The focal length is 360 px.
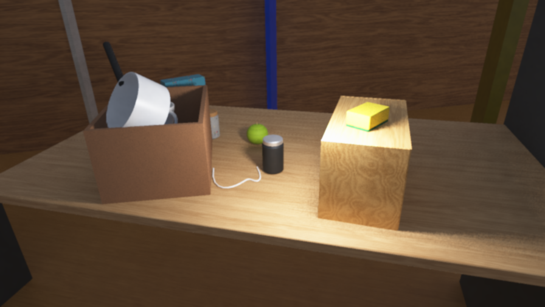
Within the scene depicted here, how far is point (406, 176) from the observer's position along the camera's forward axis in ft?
2.65

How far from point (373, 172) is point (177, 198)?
0.55 meters

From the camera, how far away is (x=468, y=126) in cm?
148.0

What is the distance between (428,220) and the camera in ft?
2.98

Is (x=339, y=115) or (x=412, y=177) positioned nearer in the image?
(x=339, y=115)

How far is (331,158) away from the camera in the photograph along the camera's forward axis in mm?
839

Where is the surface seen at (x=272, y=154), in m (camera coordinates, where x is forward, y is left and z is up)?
(1.099, 0.001, -0.003)

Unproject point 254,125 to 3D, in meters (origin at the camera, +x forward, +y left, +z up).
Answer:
(1.322, 0.067, 0.103)

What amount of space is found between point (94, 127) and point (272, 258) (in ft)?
4.56

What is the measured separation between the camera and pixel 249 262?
6.702ft

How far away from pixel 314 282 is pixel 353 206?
115.9 centimetres

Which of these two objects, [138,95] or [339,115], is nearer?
[138,95]

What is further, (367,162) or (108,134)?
(108,134)

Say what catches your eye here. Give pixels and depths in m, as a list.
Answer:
- pot (126, 97): 1.045 m
- jar (273, 154): 1.099 m
- sponge (367, 116): 0.856 m

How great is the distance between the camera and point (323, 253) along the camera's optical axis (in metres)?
2.10

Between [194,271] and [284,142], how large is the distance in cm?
105.0

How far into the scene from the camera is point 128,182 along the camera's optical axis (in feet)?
3.22

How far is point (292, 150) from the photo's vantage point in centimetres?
129.4
